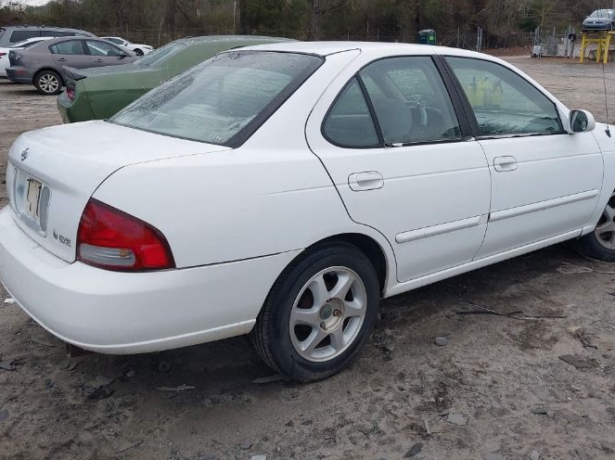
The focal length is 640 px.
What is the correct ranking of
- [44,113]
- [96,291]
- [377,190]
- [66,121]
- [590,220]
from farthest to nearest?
[44,113], [66,121], [590,220], [377,190], [96,291]

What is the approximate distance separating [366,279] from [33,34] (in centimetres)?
2160

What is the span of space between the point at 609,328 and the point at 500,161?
1.20 meters

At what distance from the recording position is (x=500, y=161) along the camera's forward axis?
3.62 m

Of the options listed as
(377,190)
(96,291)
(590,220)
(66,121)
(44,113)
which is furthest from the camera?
(44,113)

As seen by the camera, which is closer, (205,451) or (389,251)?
(205,451)

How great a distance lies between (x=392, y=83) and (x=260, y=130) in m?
0.96

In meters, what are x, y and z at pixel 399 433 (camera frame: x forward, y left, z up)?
(2.80, -0.40, -0.89)

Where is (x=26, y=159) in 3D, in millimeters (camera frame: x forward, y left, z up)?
(3084, 1344, 341)

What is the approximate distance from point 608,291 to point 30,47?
16618 millimetres

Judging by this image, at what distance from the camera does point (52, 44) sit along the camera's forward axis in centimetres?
1701

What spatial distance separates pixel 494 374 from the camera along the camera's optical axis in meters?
3.26

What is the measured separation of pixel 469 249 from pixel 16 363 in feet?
8.28

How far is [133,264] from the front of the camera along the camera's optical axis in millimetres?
2524

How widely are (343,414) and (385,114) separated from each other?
59.5 inches

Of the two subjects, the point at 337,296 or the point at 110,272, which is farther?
the point at 337,296

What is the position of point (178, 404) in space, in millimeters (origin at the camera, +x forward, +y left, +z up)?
(3044, 604, -821)

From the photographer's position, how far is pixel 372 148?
314cm

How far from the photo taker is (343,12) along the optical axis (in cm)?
4610

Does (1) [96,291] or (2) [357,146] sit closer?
(1) [96,291]

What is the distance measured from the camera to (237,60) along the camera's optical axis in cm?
368

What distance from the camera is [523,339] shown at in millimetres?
3615

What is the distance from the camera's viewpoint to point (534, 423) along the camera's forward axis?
2855mm
